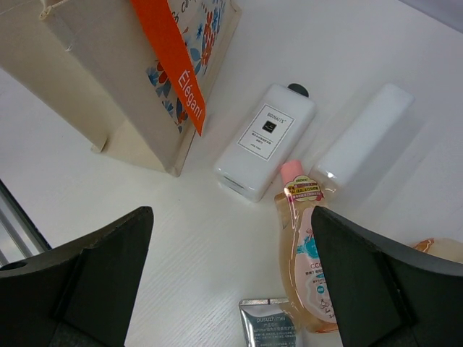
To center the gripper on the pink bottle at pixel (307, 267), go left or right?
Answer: Right.
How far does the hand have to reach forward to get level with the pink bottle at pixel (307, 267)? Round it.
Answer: About 4 centimetres.
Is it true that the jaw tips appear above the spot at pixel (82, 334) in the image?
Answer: Yes.
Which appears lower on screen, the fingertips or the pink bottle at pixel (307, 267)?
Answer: The pink bottle at pixel (307, 267).
